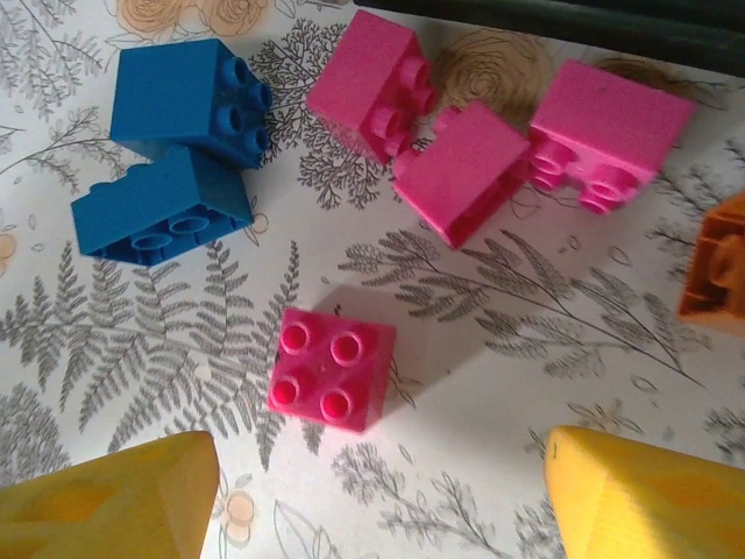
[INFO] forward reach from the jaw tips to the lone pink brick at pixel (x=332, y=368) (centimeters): 3.9
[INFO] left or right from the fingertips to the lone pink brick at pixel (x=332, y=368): left
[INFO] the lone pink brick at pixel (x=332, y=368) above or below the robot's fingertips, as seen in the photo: above
